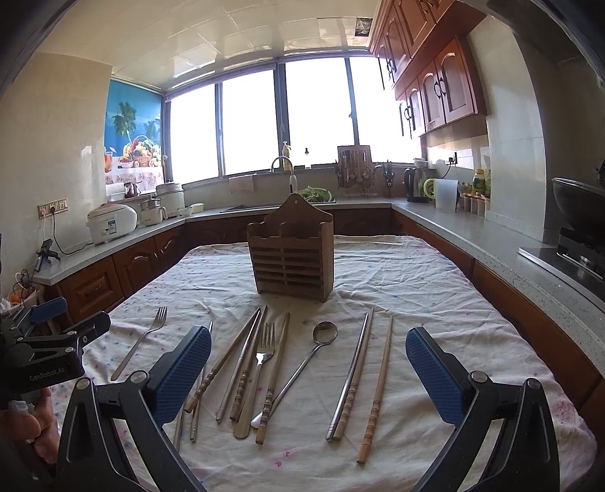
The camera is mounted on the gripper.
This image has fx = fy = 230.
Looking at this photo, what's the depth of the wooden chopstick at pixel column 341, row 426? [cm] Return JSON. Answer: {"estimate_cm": 17.2}
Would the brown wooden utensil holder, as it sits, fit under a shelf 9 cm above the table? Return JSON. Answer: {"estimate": false}
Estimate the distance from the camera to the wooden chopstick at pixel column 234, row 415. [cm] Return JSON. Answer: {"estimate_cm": 18.8}
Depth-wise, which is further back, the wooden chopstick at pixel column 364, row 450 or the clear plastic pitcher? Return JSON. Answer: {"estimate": "clear plastic pitcher"}
